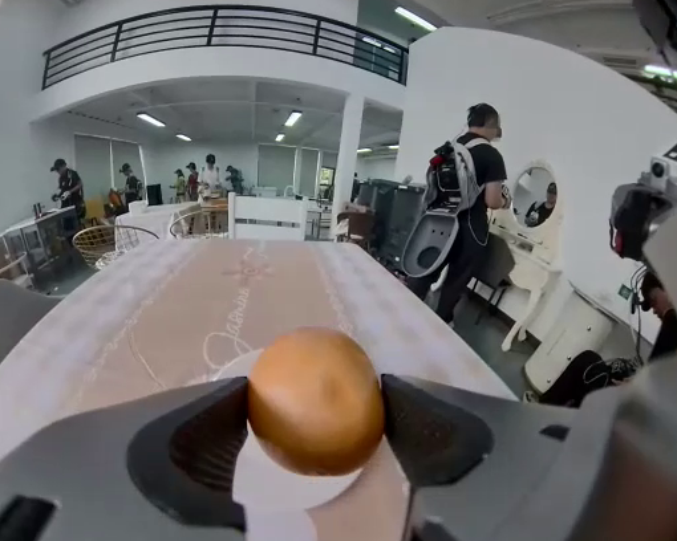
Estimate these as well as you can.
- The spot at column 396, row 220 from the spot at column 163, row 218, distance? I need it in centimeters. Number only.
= 224.1
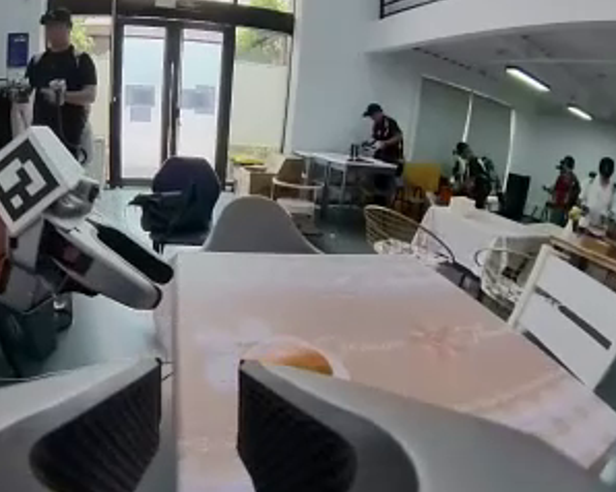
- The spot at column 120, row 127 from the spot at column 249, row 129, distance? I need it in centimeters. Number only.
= 187.6
